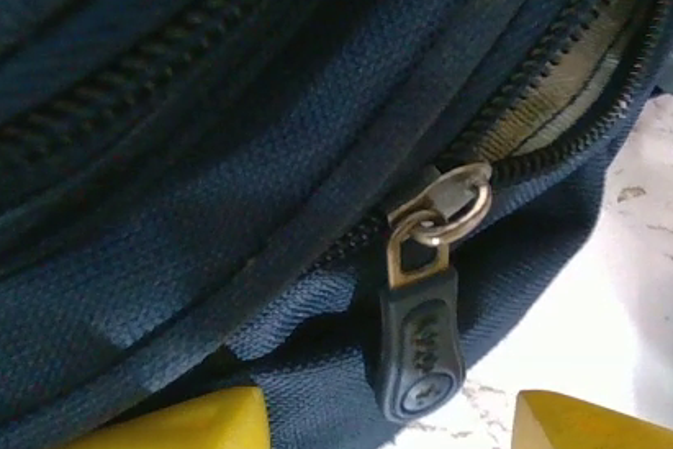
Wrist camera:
Input: Pushing the bag at (171, 105) from its left side in the image, would it travel toward the edge or the middle of the photo?
Output: The middle.
Input: Looking at this photo directly, which side of the picture is the zipper at (123, 100) on, left or right?
Output: Left.
